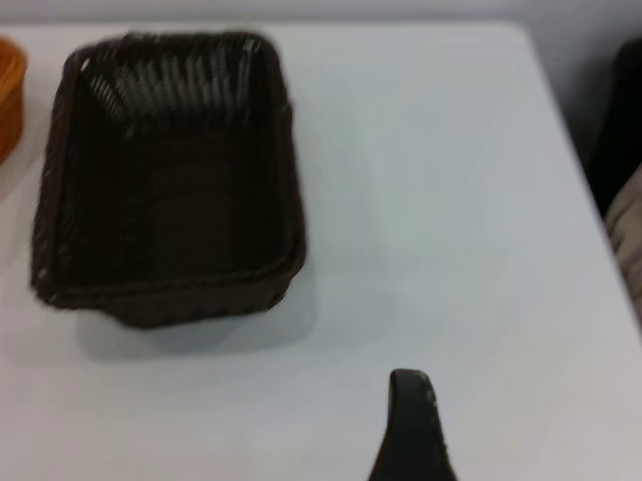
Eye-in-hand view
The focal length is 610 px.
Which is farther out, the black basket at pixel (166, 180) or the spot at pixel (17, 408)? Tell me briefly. The black basket at pixel (166, 180) lies farther out.
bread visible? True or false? false
